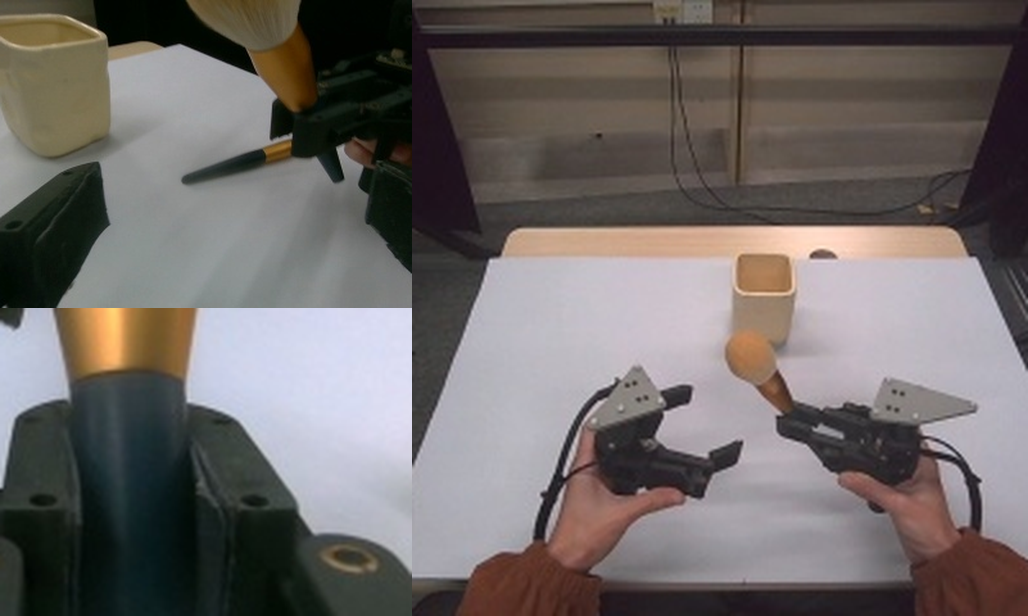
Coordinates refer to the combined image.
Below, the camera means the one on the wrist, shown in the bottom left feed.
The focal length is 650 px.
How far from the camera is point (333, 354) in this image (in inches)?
16.29

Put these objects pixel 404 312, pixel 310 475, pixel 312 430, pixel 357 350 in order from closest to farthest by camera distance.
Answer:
pixel 310 475 < pixel 312 430 < pixel 357 350 < pixel 404 312

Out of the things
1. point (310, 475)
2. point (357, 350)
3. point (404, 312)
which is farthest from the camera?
point (404, 312)

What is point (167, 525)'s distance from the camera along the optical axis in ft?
0.258

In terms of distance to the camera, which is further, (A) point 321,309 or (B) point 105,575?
(A) point 321,309

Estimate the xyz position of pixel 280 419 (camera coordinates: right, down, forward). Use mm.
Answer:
(37, -23, 350)

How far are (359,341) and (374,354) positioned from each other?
0.021 meters

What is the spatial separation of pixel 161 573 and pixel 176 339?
0.030 meters

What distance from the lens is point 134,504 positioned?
7.7cm

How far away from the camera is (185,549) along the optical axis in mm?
80

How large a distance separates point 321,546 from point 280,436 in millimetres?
264

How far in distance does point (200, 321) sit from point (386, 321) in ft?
0.402

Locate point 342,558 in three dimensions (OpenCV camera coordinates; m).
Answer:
(0.014, 0.010, 0.073)

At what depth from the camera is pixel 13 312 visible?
19.2 cm

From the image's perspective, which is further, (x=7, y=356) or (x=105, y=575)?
(x=7, y=356)

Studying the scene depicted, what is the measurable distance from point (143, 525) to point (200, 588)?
0.034 feet

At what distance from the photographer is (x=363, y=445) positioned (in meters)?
0.328

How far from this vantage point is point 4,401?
37.7 centimetres

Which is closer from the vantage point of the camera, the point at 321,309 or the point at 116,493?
the point at 116,493

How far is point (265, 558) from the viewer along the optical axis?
7.5 cm

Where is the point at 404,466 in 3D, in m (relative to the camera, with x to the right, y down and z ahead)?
(0.086, 0.001, 0.313)

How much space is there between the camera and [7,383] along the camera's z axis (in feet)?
1.305
